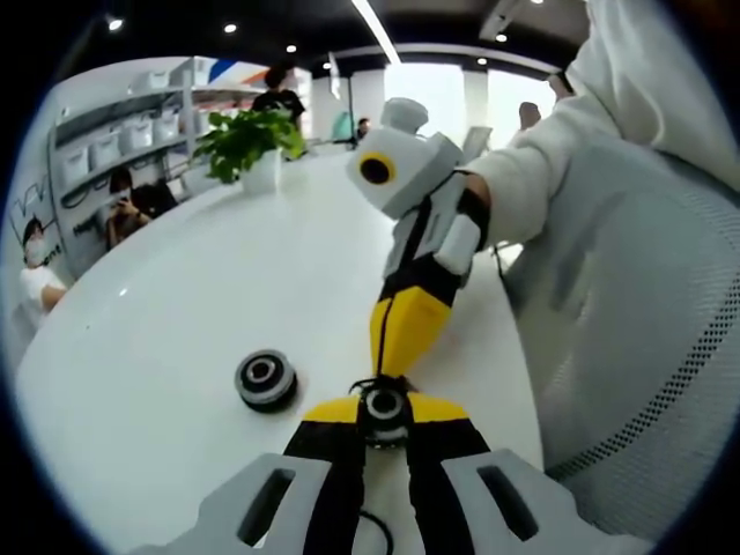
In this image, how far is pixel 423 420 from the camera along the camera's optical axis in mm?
87

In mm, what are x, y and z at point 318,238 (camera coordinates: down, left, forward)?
(-62, 84, 339)

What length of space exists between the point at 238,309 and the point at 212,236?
290mm

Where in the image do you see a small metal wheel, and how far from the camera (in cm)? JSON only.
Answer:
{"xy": [384, 411], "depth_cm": 11.7}

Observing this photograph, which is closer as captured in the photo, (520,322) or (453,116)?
(520,322)

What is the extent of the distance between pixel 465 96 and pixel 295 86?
3.203 meters

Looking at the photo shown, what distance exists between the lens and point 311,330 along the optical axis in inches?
7.60

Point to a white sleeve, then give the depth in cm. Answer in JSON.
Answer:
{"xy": [544, 174], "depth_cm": 18.3}

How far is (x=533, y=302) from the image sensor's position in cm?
20.4

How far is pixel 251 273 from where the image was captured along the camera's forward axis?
272 millimetres

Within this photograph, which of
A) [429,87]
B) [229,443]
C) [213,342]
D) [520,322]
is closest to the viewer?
[229,443]

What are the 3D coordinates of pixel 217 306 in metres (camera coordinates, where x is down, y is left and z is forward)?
(0.026, 0.169, 0.221)

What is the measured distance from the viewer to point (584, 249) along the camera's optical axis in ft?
0.527

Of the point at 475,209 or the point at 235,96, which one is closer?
the point at 475,209

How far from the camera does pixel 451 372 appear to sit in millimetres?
154

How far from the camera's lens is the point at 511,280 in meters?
0.237

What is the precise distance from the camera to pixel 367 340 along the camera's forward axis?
0.183m

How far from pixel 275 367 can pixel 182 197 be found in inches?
98.04

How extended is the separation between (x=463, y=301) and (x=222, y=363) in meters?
0.215
